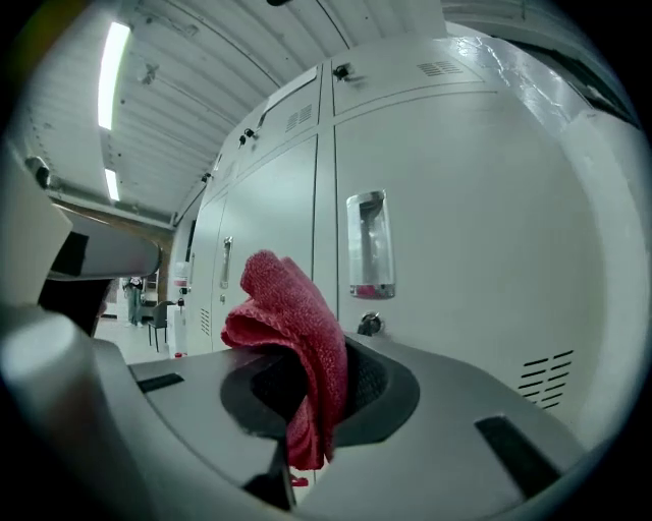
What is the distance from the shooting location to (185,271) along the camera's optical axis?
125.3 cm

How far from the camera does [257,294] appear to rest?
7.1 centimetres

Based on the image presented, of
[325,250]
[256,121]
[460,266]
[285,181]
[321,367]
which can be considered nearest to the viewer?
[321,367]

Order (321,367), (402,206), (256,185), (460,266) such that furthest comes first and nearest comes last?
(256,185) → (402,206) → (460,266) → (321,367)

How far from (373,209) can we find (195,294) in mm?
533

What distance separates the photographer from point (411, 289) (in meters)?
0.119

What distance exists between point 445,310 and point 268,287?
131 mm

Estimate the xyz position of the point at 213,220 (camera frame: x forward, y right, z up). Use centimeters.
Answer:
(38.1, -32.3, 10.7)

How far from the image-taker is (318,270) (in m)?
0.169

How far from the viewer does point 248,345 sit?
0.077 m

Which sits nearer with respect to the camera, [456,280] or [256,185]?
[456,280]

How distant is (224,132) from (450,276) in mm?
2468

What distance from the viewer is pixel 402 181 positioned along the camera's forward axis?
137 mm

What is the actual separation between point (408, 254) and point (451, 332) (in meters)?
0.075

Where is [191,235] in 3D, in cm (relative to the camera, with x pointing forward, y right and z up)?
(295.1, -318.8, 51.6)

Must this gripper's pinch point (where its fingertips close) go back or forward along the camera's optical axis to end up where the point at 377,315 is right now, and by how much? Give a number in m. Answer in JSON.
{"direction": "forward", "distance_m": 0.022}

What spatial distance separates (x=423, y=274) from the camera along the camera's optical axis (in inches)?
4.57

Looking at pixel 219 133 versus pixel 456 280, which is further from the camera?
pixel 219 133

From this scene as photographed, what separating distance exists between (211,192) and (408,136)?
24.06 inches

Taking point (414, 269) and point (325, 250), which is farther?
point (325, 250)

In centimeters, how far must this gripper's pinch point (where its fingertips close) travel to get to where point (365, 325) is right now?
4.3

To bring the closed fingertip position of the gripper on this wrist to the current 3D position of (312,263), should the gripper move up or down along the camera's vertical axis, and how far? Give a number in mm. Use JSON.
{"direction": "up", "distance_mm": 46}

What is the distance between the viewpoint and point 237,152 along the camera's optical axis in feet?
1.334

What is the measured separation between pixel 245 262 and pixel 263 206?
102 mm

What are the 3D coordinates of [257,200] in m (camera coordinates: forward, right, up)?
(0.264, -0.127, 0.105)

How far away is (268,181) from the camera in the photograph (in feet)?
0.845

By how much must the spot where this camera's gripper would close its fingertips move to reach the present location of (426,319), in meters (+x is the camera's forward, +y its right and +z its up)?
(0.002, 0.090, 0.002)
